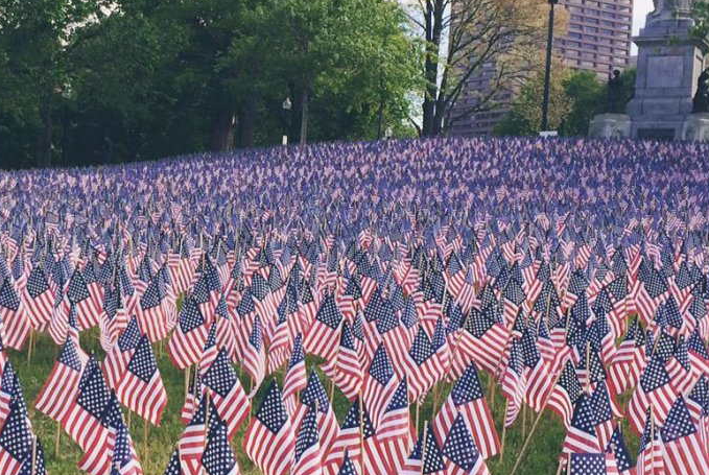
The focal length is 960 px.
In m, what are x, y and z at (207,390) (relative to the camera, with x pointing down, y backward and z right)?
(1.15, -7.15, -1.10)

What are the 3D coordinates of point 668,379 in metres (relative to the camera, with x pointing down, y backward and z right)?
(1.16, -7.80, 2.57)

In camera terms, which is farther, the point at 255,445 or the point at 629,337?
the point at 629,337

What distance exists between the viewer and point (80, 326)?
11067mm

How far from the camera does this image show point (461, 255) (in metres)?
15.0

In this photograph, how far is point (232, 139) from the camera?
54363 mm

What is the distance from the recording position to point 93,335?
12.5m

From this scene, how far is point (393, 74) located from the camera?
41658mm

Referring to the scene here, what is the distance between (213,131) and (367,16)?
13752 mm

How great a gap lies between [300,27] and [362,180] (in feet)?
45.6

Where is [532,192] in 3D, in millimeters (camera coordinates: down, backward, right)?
(-1160, -24749, 4588)

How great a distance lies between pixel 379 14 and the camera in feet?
138

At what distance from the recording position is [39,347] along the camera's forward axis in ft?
38.9

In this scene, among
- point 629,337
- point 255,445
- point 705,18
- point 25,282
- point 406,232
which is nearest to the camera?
point 255,445

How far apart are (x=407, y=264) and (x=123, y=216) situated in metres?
8.00

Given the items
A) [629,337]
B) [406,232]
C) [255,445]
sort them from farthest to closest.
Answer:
[406,232], [629,337], [255,445]

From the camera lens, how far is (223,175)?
93.0ft

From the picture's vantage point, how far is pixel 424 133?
60.4m

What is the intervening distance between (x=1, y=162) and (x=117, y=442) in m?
52.9

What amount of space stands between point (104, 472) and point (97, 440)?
27 centimetres

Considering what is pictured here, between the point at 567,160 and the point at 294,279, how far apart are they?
68.0 feet

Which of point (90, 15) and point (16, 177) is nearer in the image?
point (16, 177)

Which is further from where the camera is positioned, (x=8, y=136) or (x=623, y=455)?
(x=8, y=136)
